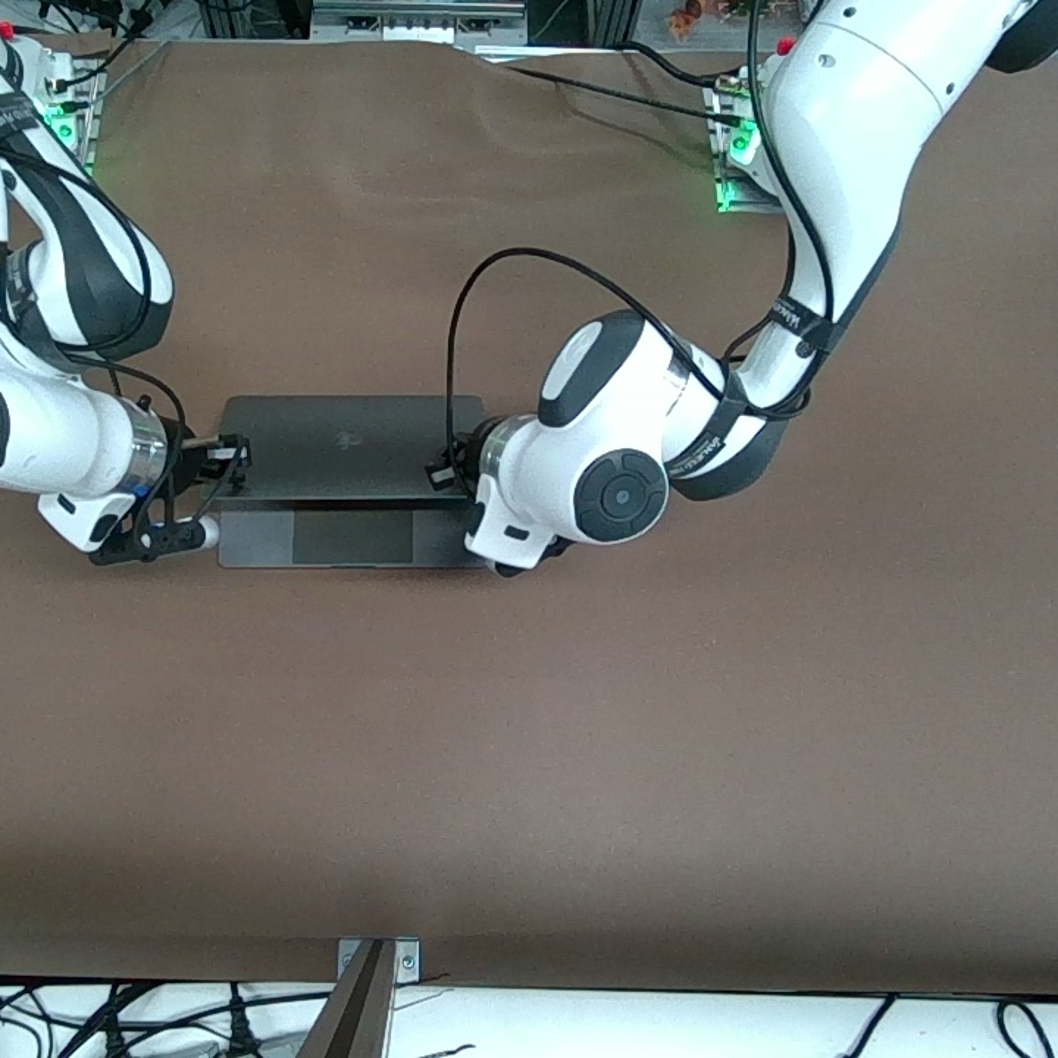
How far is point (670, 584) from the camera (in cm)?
109.0
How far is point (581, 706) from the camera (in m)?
1.044
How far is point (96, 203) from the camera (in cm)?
67.0
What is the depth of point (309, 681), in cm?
105.1
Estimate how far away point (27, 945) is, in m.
0.965
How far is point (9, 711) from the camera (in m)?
1.037
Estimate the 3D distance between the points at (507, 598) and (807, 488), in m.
0.380
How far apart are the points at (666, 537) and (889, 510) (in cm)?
26.5
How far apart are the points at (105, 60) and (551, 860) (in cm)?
117.4
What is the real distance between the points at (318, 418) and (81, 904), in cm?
57.3
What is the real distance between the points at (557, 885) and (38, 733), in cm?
57.1
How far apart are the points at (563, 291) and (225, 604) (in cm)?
57.1
